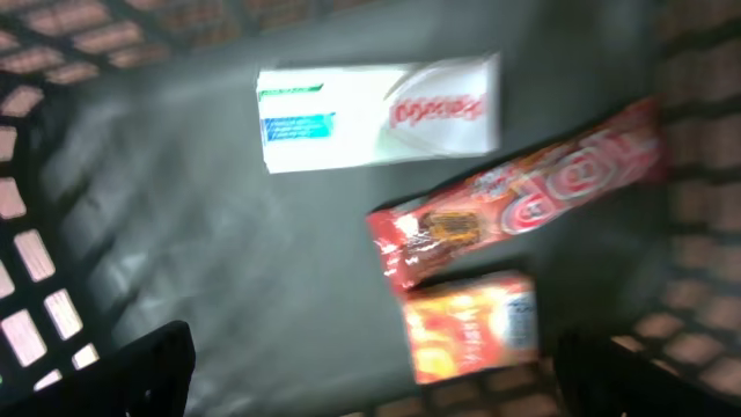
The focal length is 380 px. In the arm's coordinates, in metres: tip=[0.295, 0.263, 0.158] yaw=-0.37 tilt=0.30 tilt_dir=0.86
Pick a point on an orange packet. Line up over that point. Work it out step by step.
Orange packet: pixel (470, 327)
Spot straight below the gripper: (349, 224)
Gap right in the picture ≈ 0.071 m
Gap up in the picture ≈ -0.057 m
Picture right, in the arm's axes = (cos(yaw), sin(yaw)) = (cos(-0.37), sin(-0.37)) = (0.932, -0.362)
Picture up, in the arm's axes = (-sin(yaw), cos(yaw)) = (0.362, 0.932)
Move = gap right × picture right + gap up × picture up = 0.071 × (0.932, -0.362) + (-0.057) × (0.362, 0.932) = (0.046, -0.079) m
Goal = tip + move = (0.295, 0.263) + (0.046, -0.079) = (0.341, 0.184) m
Distance to move = √(0.046² + (-0.079)²) = 0.091 m
Already lined up (within 0.02 m)? 0.091 ≥ 0.02, so no
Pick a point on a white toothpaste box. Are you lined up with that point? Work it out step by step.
White toothpaste box: pixel (376, 114)
Spot straight below the gripper: (349, 224)
Gap right in the picture ≈ 0.014 m
Gap up in the picture ≈ 0.063 m
Picture right, in the arm's axes = (cos(yaw), sin(yaw)) = (cos(-0.37), sin(-0.37)) = (0.932, -0.362)
Picture up, in the arm's axes = (-sin(yaw), cos(yaw)) = (0.362, 0.932)
Move = gap right × picture right + gap up × picture up = 0.014 × (0.932, -0.362) + 0.063 × (0.362, 0.932) = (0.036, 0.054) m
Goal = tip + move = (0.295, 0.263) + (0.036, 0.054) = (0.331, 0.317) m
Distance to move = √(0.036² + 0.054²) = 0.065 m
Lined up (within 0.02 m)? 0.065 ≥ 0.02, so no
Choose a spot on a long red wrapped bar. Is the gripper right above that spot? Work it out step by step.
Long red wrapped bar: pixel (522, 190)
Spot straight below the gripper: (349, 224)
Gap right in the picture ≈ 0.099 m
Gap up in the picture ≈ 0.022 m
Picture right, in the arm's axes = (cos(yaw), sin(yaw)) = (cos(-0.37), sin(-0.37)) = (0.932, -0.362)
Picture up, in the arm's axes = (-sin(yaw), cos(yaw)) = (0.362, 0.932)
Move = gap right × picture right + gap up × picture up = 0.099 × (0.932, -0.362) + 0.022 × (0.362, 0.932) = (0.100, -0.015) m
Goal = tip + move = (0.295, 0.263) + (0.100, -0.015) = (0.395, 0.248) m
Distance to move = √(0.100² + (-0.015)²) = 0.101 m
Lined up (within 0.02 m)? 0.101 ≥ 0.02, so no
